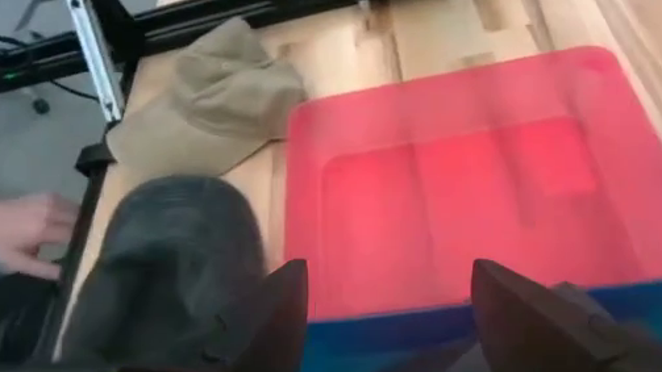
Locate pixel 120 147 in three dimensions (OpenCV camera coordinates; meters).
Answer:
(-0.208, -0.037, 0.435)

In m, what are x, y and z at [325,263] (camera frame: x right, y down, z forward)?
(-0.004, 0.064, 0.349)

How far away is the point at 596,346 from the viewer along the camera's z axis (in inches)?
2.42

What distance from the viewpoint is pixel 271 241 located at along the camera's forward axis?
37.7cm

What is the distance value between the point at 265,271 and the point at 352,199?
97mm

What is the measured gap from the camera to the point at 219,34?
48.8cm

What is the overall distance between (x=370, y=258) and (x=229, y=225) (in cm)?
12.0

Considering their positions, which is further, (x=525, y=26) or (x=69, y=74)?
(x=69, y=74)

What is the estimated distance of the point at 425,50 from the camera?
1.486 feet

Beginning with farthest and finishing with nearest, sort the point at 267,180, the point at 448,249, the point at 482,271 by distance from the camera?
the point at 267,180
the point at 448,249
the point at 482,271

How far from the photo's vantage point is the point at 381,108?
36.1 centimetres

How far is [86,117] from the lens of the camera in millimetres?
2069

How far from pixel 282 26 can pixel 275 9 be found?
0.02m

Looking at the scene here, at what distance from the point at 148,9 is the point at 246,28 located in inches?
8.47

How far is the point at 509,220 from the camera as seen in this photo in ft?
1.07

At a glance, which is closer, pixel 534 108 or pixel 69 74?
pixel 534 108

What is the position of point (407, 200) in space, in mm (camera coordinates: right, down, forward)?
(66, 13, 361)

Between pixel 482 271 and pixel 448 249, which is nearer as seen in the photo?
pixel 482 271

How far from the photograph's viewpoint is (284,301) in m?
0.08

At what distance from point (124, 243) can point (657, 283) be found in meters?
0.37

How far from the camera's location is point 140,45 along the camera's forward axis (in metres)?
0.58

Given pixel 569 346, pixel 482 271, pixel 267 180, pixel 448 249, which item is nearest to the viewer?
pixel 569 346

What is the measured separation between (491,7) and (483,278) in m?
0.45
